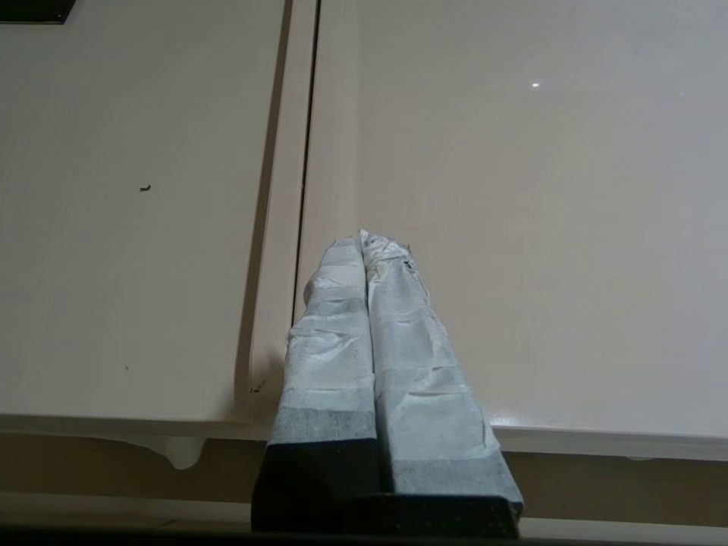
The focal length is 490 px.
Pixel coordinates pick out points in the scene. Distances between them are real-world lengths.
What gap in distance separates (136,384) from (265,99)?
0.538ft

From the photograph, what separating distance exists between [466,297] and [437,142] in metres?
0.087

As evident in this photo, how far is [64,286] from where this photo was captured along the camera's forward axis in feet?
0.686

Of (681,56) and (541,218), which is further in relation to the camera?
(681,56)

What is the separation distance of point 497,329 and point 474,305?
1.4 centimetres

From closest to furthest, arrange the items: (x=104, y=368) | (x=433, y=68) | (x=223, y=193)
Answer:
(x=104, y=368)
(x=223, y=193)
(x=433, y=68)

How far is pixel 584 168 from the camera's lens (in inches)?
9.59

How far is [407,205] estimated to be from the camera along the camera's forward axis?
0.233 m

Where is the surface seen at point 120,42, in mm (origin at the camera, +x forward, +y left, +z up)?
(289, 151, 143)

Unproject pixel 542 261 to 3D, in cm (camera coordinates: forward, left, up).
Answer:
(21.9, -7.7, 0.5)

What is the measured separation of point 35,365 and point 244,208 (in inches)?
4.45

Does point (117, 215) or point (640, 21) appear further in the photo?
point (640, 21)

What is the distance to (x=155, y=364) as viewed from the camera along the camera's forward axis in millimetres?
194

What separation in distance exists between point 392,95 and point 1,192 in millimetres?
211

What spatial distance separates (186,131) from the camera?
0.252 m

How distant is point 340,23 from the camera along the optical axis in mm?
298

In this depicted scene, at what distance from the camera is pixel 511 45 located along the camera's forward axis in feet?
0.949

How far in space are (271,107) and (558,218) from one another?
157mm

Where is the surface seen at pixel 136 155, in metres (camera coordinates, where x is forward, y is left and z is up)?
(0.244, 0.119, 0.061)

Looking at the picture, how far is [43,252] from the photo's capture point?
21.7 centimetres

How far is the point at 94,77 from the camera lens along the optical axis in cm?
27.3

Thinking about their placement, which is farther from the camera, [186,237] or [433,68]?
[433,68]

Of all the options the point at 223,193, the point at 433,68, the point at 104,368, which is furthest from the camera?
the point at 433,68
